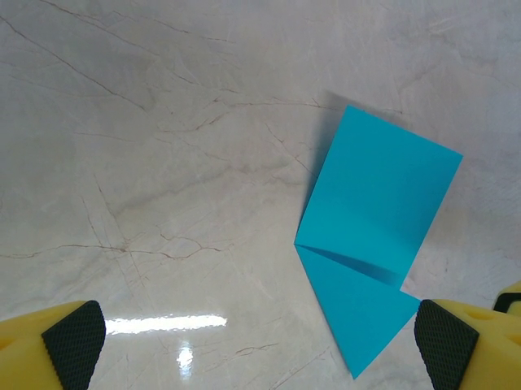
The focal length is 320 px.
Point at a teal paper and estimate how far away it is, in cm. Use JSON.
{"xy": [383, 184], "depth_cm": 21.8}
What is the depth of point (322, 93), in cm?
21.4
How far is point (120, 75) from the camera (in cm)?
14.3
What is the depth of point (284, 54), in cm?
19.4
